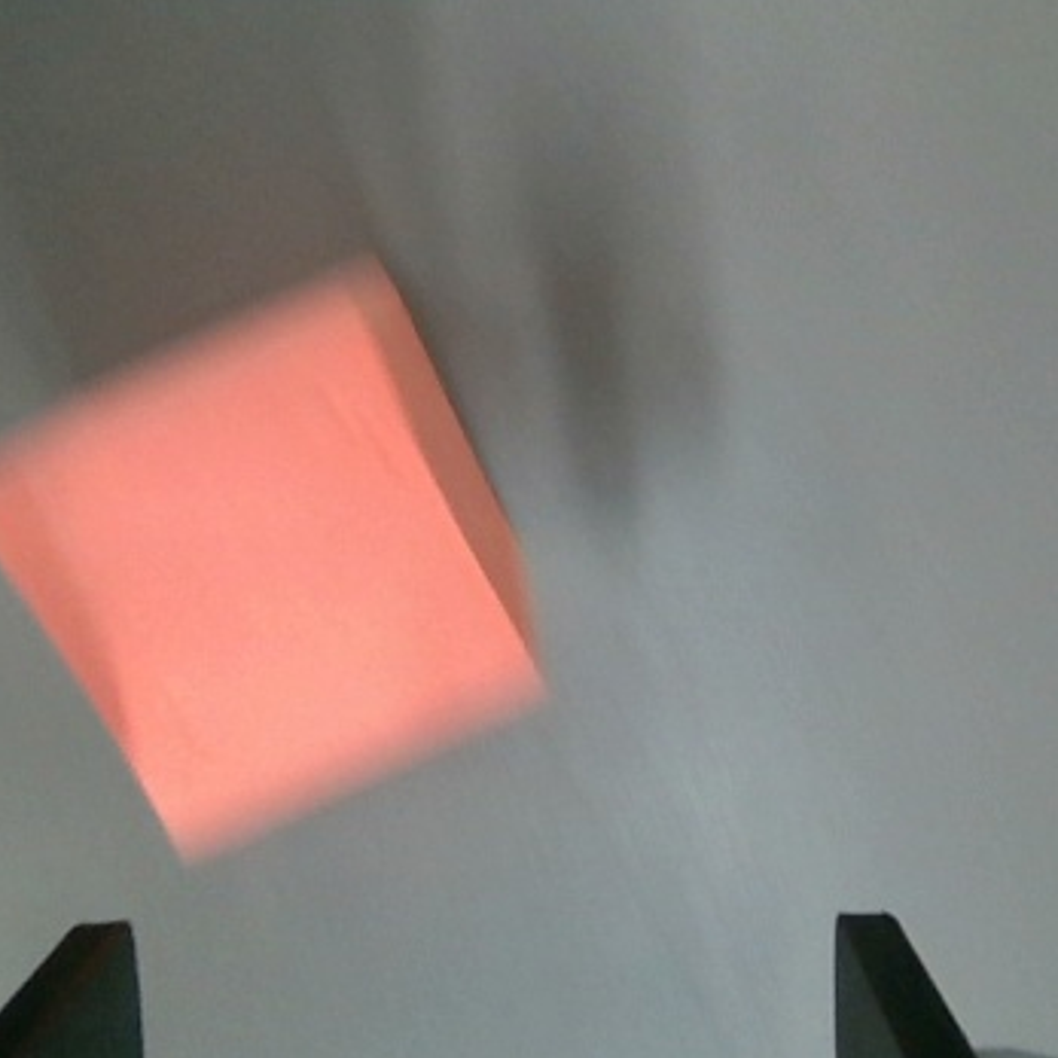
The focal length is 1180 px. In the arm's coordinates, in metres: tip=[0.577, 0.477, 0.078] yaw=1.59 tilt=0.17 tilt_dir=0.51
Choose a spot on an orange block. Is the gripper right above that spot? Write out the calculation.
Orange block: at (257, 541)
Spot straight below the gripper: (476, 682)
Error right in the picture ≈ -0.031 m
Error up in the picture ≈ 0.052 m
Picture right, in the arm's axes = (cos(yaw), sin(yaw)) = (cos(1.59), sin(1.59)) = (-0.019, 1.000)
Picture up, in the arm's axes = (-sin(yaw), cos(yaw)) = (-1.000, -0.019)
Move = error right · picture right + error up · picture up = -0.031 · (-0.019, 1.000) + 0.052 · (-1.000, -0.019) = (-0.051, -0.032) m
Target = tip + move = (0.577, 0.477) + (-0.051, -0.032) = (0.526, 0.445) m
Distance to move = √((-0.051)² + (-0.032)²) = 0.060 m
Lined up (within 0.02 m)? 0.060 ≥ 0.02, so no
